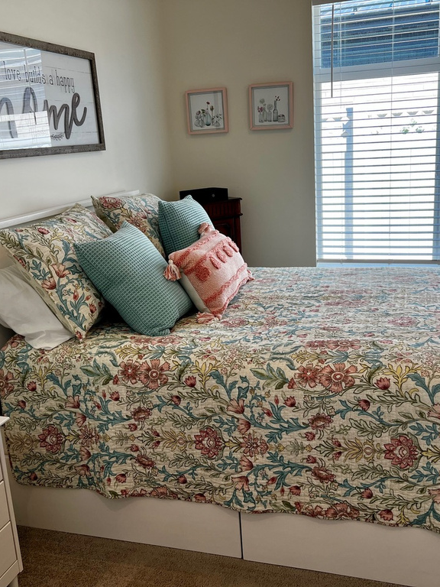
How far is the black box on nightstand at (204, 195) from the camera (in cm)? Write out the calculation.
Edge pixels: (179, 198), (228, 192)
True span: about 31.9 cm
Span in the image = sqrt((228 - 179)^2 + (198 - 192)^2) = 49 px
Focal length: about 580 px
Depth = focal length * true span / span in the image = 580 * 31.9 / 49 = 377.6 cm
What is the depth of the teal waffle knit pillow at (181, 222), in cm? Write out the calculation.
Edge pixels: (161, 241), (210, 218)
True span: about 24.8 cm
Span in the image = sqrt((210 - 161)^2 + (241 - 218)^2) = 54 px
Depth = focal length * true span / span in the image = 580 * 24.8 / 54 = 266.4 cm
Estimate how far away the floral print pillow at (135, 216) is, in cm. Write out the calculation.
Edge pixels: (92, 200), (160, 200)
True span: about 30.9 cm
Span in the image = 160 - 92 = 68 px
Depth = focal length * true span / span in the image = 580 * 30.9 / 68 = 263.6 cm
